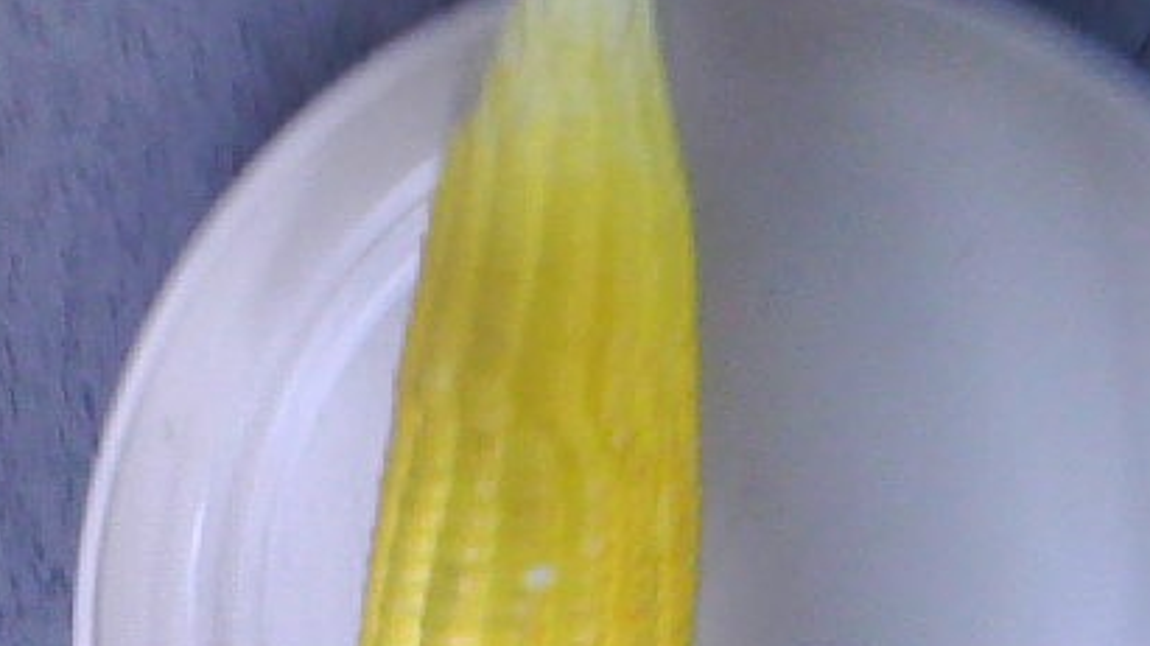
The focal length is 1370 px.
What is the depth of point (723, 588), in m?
0.206
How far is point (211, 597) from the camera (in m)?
0.224
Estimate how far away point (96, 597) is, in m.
0.218
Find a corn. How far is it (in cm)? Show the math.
Location: (535, 538)
Endpoints: (381, 499), (698, 532)
Span in pixels = sqrt((698 - 381)**2 + (532 - 499)**2) = 319 px
Real span ~ 4.5 cm
Depth = focal length * real span / span in pixels = 1370 * 4.5 / 319 = 19.3 cm
